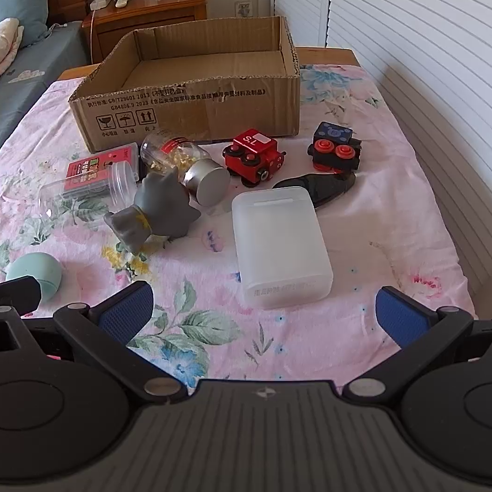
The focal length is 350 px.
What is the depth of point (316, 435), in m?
0.04
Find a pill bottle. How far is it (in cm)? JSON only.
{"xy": [185, 162], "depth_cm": 30.1}
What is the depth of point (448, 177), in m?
0.51
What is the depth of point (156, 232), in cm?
27.4
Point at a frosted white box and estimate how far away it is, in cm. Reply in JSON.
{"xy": [280, 246], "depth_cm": 24.0}
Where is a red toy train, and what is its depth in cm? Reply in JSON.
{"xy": [254, 157], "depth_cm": 32.0}
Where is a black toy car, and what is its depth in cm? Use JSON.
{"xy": [336, 148], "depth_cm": 33.5}
